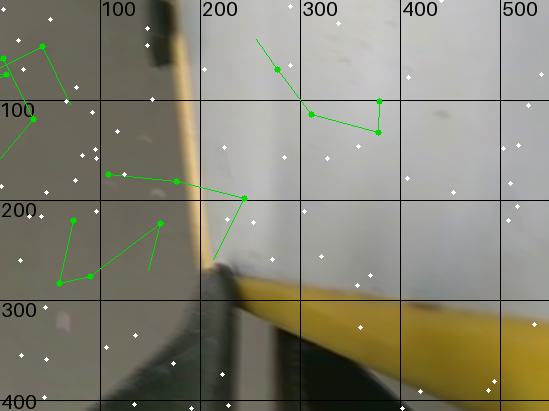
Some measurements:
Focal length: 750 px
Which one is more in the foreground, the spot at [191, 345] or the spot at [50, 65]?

the spot at [191, 345]

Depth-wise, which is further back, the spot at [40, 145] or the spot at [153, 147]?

the spot at [40, 145]

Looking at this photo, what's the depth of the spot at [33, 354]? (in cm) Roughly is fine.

35 centimeters

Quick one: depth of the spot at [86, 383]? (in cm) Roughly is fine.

32 centimeters

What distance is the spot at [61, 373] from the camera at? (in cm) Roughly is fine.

33 centimeters

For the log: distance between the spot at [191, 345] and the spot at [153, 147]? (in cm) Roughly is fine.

18 centimeters

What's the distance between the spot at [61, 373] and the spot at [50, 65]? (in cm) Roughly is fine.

14 centimeters

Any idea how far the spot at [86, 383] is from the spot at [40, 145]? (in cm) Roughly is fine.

10 centimeters

